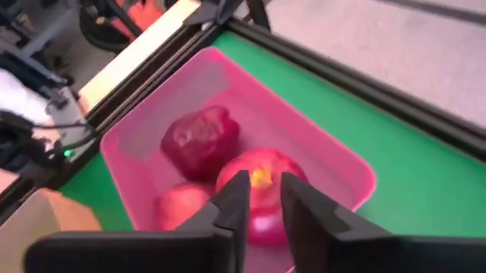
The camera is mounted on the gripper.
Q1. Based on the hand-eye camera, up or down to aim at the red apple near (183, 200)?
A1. Down.

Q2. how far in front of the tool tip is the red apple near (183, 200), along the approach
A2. 9.5 centimeters.

